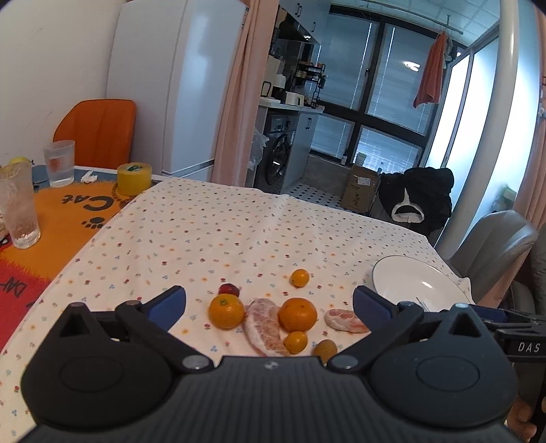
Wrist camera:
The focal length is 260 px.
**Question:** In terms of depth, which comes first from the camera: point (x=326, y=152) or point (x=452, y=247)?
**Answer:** point (x=452, y=247)

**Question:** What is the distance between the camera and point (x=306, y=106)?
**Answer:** 2.45 m

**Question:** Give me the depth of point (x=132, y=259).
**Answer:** 0.31 m

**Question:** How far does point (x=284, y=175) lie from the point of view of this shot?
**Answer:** 2.31 m

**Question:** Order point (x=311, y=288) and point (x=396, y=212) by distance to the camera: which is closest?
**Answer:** point (x=311, y=288)

